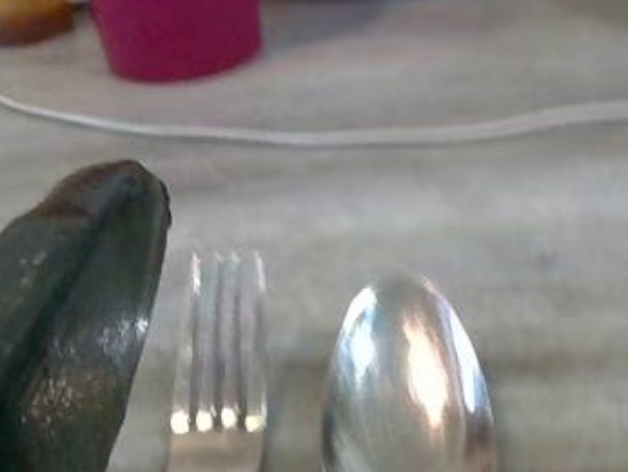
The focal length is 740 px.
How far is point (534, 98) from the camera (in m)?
0.328
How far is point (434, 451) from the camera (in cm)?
16.1
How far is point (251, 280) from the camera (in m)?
0.232
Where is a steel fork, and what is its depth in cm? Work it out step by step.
Position in the image: (216, 418)
Opposite edges: (170, 425), (266, 434)
Apparent span = sqrt((266 - 170)^2 + (434 - 425)^2) = 96 px
Real span ≈ 2.4 cm
Distance = focal length * real span / apparent span = 740 * 2.4 / 96 = 18.5 cm
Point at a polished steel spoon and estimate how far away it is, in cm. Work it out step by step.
Position in the image: (407, 414)
Opposite edges: (322, 441), (496, 441)
Apparent span = 496 - 322 = 174 px
Real span ≈ 4.0 cm
Distance = focal length * real span / apparent span = 740 * 4.0 / 174 = 17.0 cm
